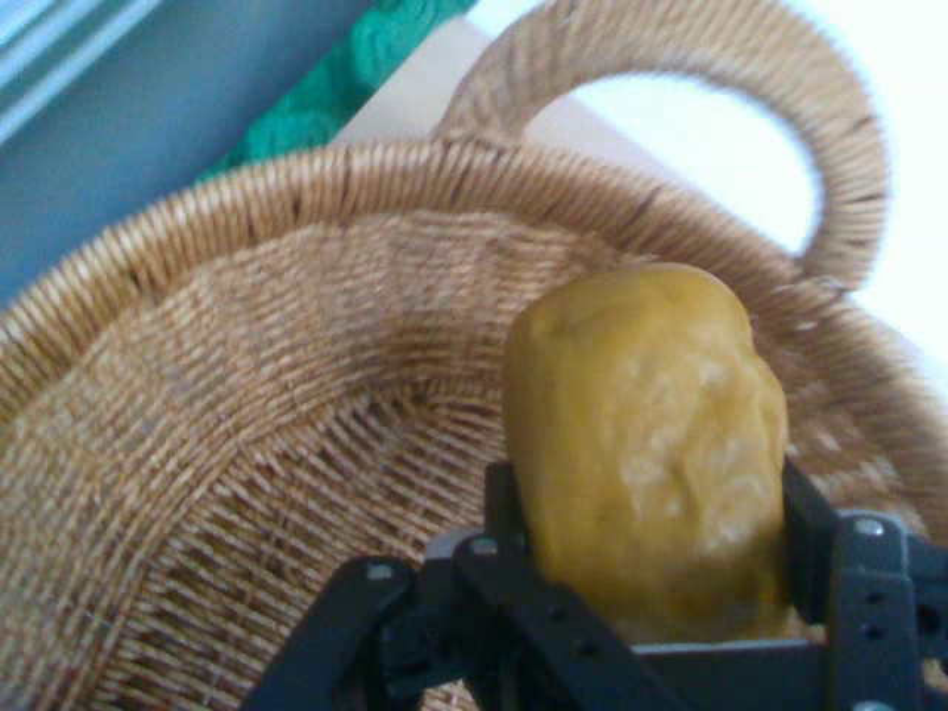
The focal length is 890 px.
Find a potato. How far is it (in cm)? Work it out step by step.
Pixel: (648, 443)
Edge pixels: (511, 463), (787, 445)
Apparent span = sqrt((787 - 511)^2 + (463 - 445)^2) = 277 px
True span ≈ 4.8 cm
Distance = focal length * true span / apparent span = 890 * 4.8 / 277 = 15.4 cm
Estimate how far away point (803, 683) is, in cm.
10.7
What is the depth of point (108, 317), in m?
0.211
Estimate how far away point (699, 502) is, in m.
0.144
